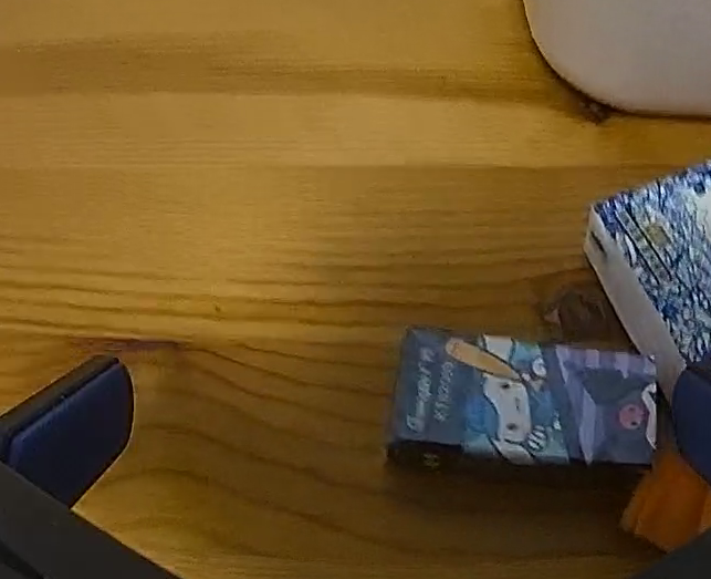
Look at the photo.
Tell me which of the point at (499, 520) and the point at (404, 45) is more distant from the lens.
the point at (404, 45)
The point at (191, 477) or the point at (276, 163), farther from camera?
the point at (276, 163)
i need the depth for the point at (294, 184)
20.1 centimetres
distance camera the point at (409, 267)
18.9 centimetres
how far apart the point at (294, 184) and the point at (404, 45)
5.4 centimetres
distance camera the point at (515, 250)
18.9 centimetres
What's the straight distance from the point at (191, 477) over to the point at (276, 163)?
8.1 centimetres
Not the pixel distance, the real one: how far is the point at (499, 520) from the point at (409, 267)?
6.1 centimetres
